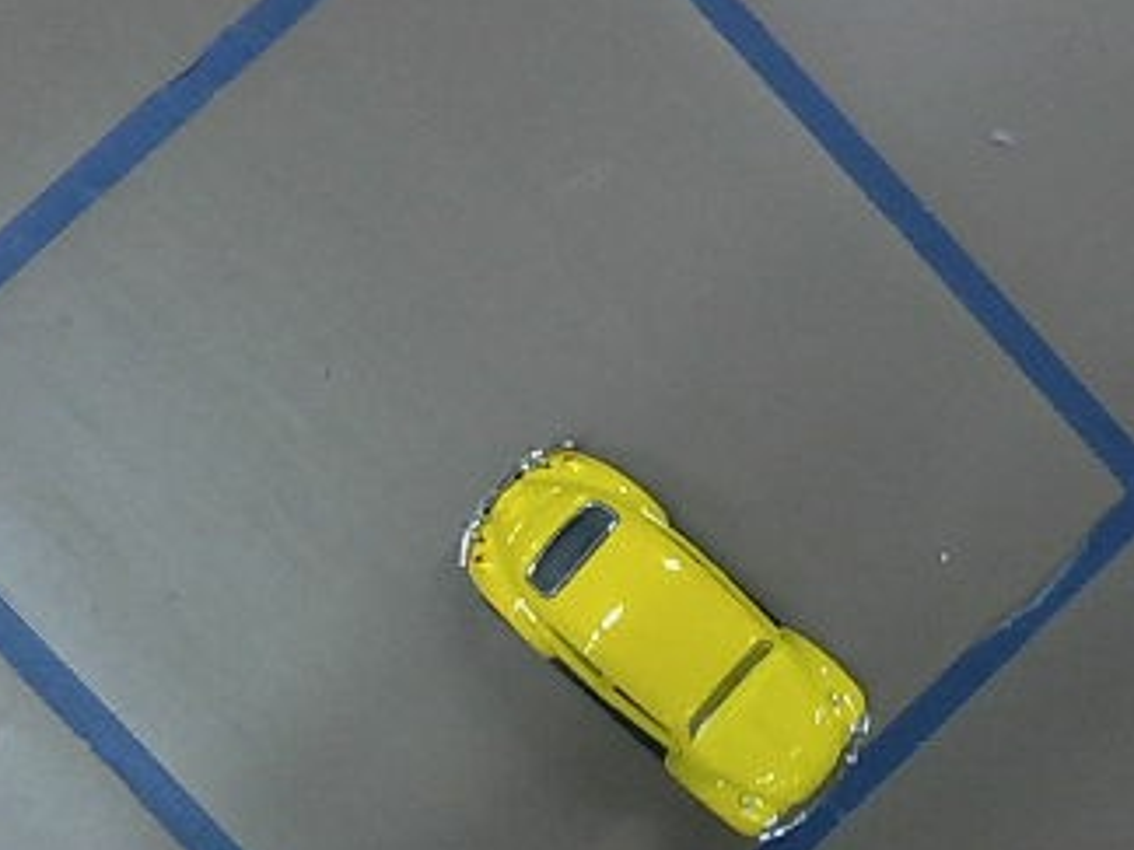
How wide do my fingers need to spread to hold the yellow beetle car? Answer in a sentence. In reality, the yellow beetle car is 43 millimeters wide.
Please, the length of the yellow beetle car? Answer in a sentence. Based on the photo, the length of the yellow beetle car is estimated at 108 millimeters.
